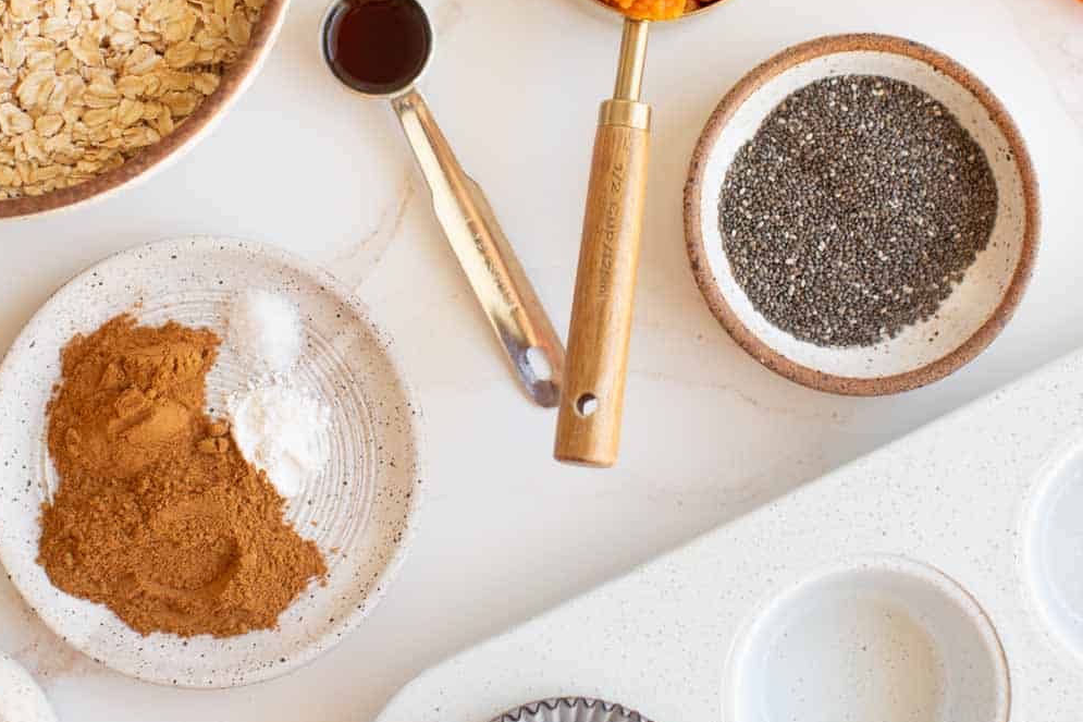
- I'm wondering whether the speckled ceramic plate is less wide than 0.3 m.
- yes
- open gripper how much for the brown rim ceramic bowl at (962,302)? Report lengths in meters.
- 0.095 m
